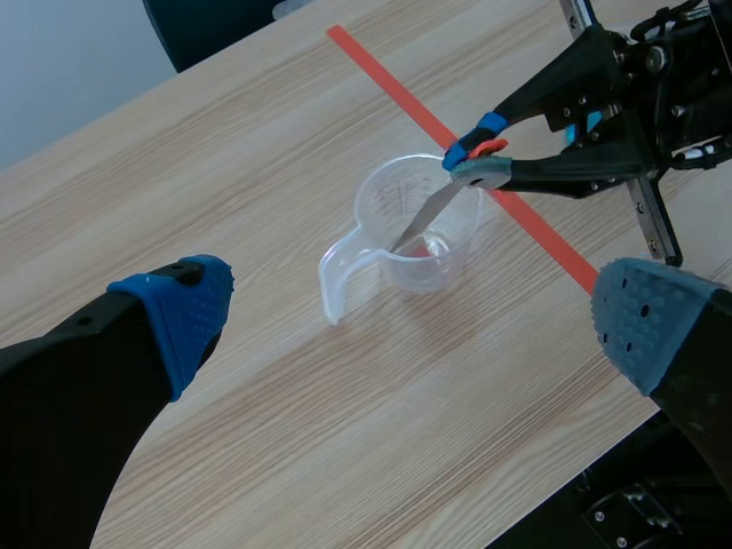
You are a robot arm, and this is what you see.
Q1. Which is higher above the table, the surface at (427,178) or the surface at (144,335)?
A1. surface at (144,335)

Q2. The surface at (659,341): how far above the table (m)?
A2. 0.273

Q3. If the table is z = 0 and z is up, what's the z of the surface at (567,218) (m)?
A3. 0.000

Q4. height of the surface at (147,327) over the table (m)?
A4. 0.287

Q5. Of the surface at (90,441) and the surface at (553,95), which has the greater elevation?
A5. surface at (90,441)

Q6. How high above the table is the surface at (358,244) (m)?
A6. 0.079

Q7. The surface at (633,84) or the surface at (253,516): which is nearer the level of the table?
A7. surface at (253,516)

